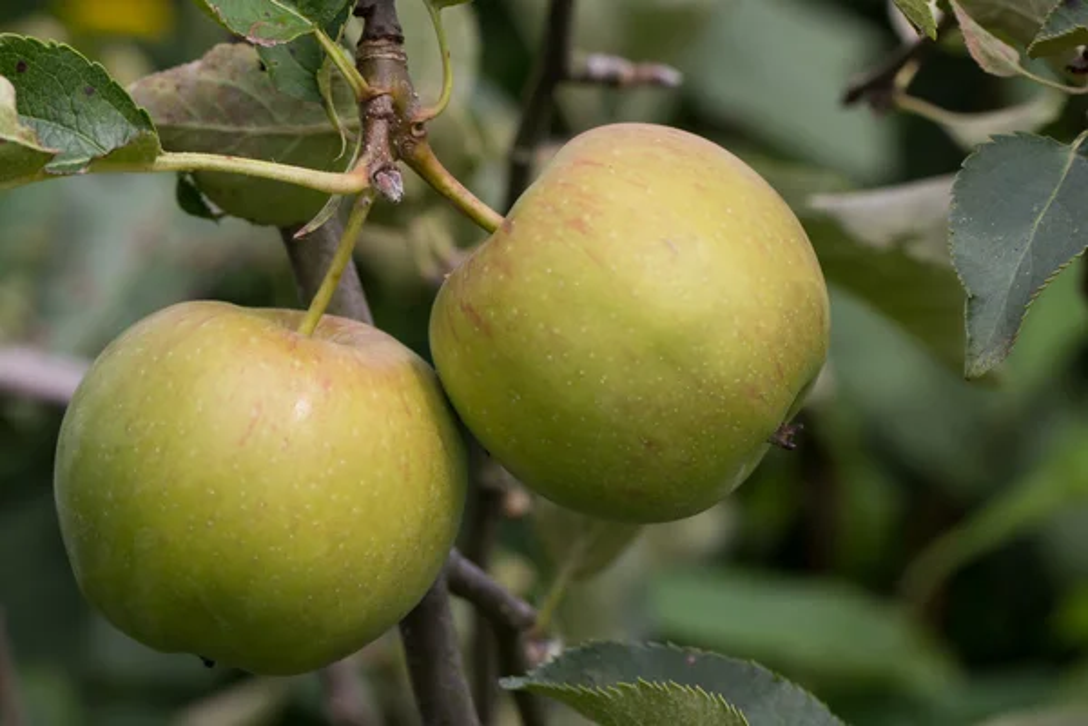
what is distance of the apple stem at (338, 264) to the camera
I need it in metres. 0.366 m, roughly.
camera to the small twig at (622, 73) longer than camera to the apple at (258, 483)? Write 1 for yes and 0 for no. 1
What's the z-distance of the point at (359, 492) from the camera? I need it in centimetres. Depth: 35.8 cm.
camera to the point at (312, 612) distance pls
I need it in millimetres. It's 361 mm away.
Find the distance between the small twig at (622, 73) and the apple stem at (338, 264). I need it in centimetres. Roughly 16.7 cm.
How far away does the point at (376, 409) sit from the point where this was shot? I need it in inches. The depth is 14.2 in.
